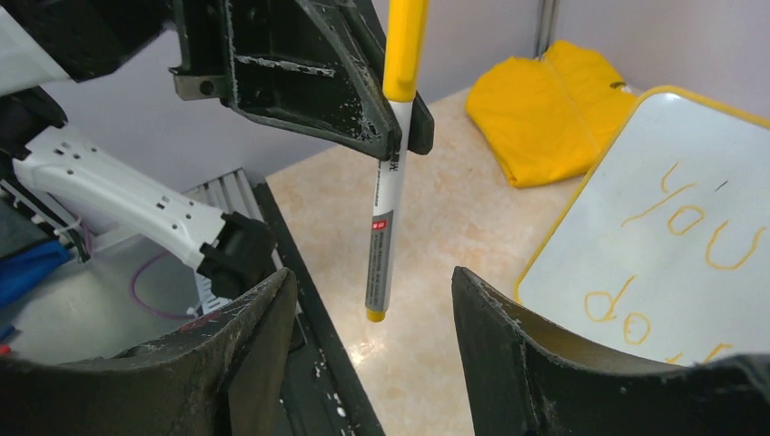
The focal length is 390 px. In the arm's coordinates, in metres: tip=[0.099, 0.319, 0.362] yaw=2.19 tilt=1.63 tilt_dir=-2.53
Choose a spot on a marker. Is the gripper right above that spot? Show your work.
Marker: pixel (391, 185)
Going straight down, the gripper lands at: (383, 309)
Gap right in the picture: about 0.010 m
Gap up in the picture: about 0.020 m
Picture right, in the arm's axes = (cos(yaw), sin(yaw)) = (cos(2.19), sin(2.19)) = (-0.580, 0.814)
Picture up, in the arm's axes = (-sin(yaw), cos(yaw)) = (-0.814, -0.580)
Move = gap right * picture right + gap up * picture up = 0.010 * (-0.580, 0.814) + 0.020 * (-0.814, -0.580) = (-0.022, -0.003) m
Target = tip + move = (0.099, 0.319) + (-0.022, -0.003) = (0.077, 0.316) m
Distance to move = sqrt((-0.022)^2 + (-0.003)^2) = 0.022 m
Lined up (within 0.02 m)? 0.022 >= 0.02, so no
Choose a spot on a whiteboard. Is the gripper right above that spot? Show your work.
Whiteboard: pixel (646, 276)
Going straight down, the gripper lands at: (383, 309)
Gap right in the picture: about 0.227 m
Gap up in the picture: about 0.129 m
Picture right, in the arm's axes = (cos(yaw), sin(yaw)) = (cos(2.19), sin(2.19)) = (-0.580, 0.814)
Picture up, in the arm's axes = (-sin(yaw), cos(yaw)) = (-0.814, -0.580)
Move = gap right * picture right + gap up * picture up = 0.227 * (-0.580, 0.814) + 0.129 * (-0.814, -0.580) = (-0.237, 0.110) m
Target = tip + move = (0.099, 0.319) + (-0.237, 0.110) = (-0.138, 0.429) m
Distance to move = sqrt((-0.237)^2 + 0.110^2) = 0.261 m
Lined up (within 0.02 m)? 0.261 >= 0.02, so no
